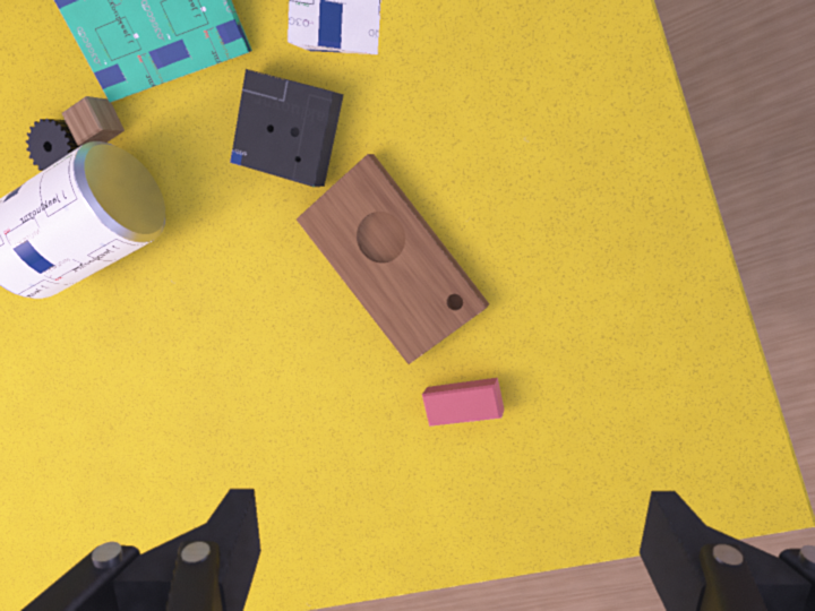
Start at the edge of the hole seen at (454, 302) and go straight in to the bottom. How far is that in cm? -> 1 centimetre
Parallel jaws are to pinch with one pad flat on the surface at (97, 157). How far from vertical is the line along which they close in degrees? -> 90 degrees
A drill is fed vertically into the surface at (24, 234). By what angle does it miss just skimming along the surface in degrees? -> 86 degrees
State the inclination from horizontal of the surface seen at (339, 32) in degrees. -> 35 degrees
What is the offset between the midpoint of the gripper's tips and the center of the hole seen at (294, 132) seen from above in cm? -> 18 centimetres
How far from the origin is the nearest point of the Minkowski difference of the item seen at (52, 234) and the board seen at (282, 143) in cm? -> 7 centimetres
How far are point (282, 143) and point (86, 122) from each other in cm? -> 15 centimetres
